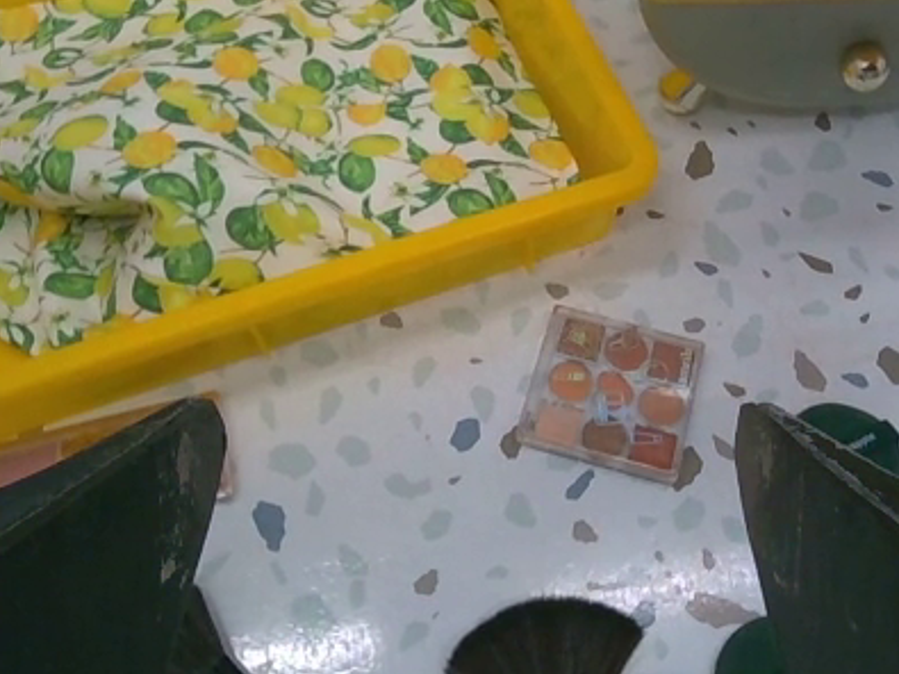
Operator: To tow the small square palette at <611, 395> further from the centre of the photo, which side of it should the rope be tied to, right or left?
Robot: right
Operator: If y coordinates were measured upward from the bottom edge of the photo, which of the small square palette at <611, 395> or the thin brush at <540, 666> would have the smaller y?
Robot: the thin brush
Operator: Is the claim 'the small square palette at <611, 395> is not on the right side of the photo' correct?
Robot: no
